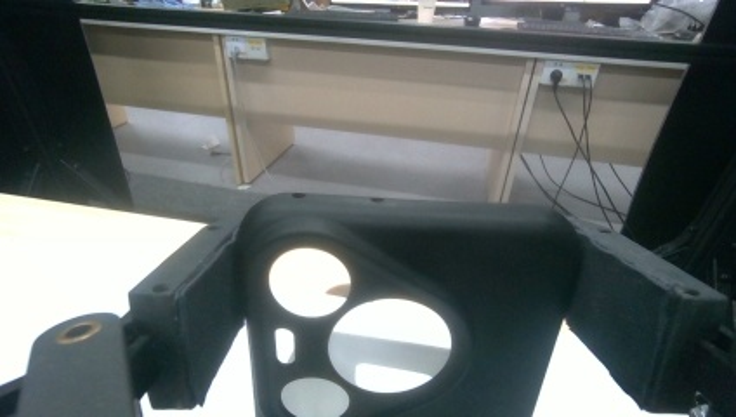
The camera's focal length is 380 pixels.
Operator: Depth to the point at (538, 110), please.
(A) 6.92 meters
(B) 1.37 meters
(C) 4.03 meters
(D) 2.35 meters
Robot: B
Operator: how about the black phone case at (408, 261), is it farther than 0.13 meters from the camera
(A) Yes
(B) No
Robot: B
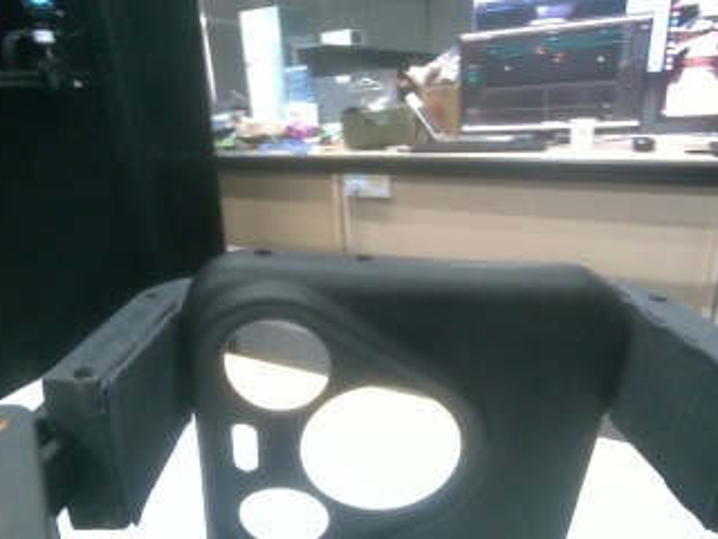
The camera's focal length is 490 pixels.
Operator: Depth to the point at (539, 434), please.
(A) 0.21 meters
(B) 0.13 meters
(C) 0.32 meters
(D) 0.09 meters
Robot: D
Operator: how about the point at (461, 320), is it farther than 0.1 meters from the camera
(A) No
(B) Yes
Robot: A
